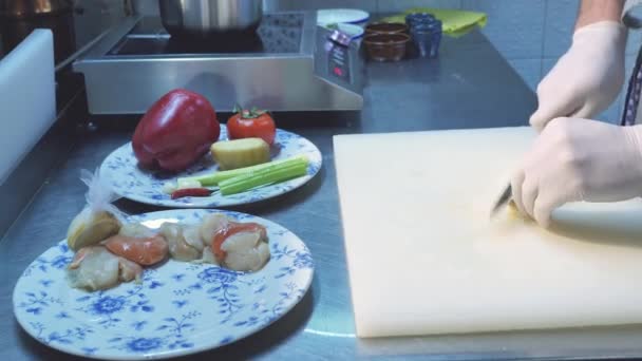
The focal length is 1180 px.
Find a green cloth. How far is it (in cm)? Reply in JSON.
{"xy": [448, 19], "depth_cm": 210.7}
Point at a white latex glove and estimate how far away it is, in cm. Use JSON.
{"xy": [584, 75], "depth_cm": 143.1}
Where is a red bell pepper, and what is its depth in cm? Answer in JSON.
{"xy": [175, 131], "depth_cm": 146.0}
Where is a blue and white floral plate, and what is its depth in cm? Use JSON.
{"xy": [153, 183], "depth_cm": 143.5}
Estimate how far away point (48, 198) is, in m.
1.41
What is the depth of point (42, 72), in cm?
146.1
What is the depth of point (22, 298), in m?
1.17
